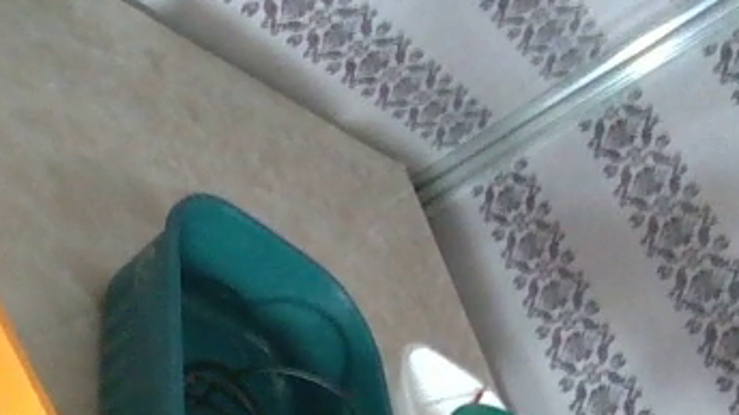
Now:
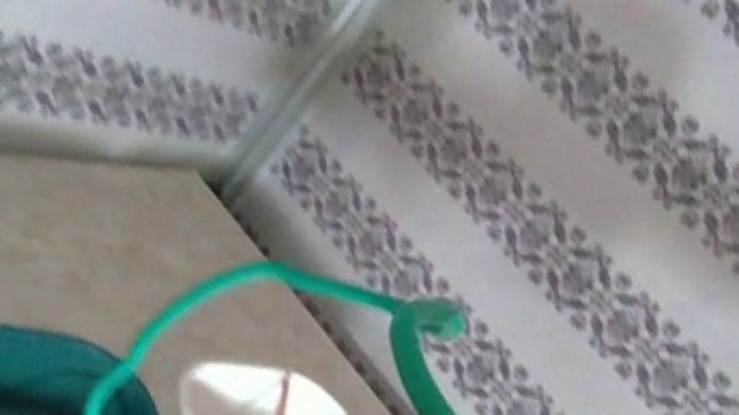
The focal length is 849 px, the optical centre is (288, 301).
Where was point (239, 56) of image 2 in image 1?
[496, 68]
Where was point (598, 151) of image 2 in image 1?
out of view
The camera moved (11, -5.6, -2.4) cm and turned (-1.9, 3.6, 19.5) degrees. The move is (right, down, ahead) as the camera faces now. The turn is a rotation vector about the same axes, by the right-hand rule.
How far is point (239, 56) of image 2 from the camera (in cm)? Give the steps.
Same point in image 1: (496, 68)
Lens distortion: small
Without the rotation = (496, 68) rotated by (1.9, -3.6, -19.5) degrees = (349, -7)
Parallax in x = 349 - 239 = 110 px
Pixels from centre = 349 - 288 = 61 px
Depth = (focal length * move right - pixels from centre * move ahead) / parallax = (849 * 11 - 61 * (-2.4)) / 110 = (9339 - (-146.4)) / 110 = 9485.4 / 110 = 86.2 cm
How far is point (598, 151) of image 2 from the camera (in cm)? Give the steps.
Same point in image 1: out of view, so can't triangulate
Estimated depth: about 77.3 cm
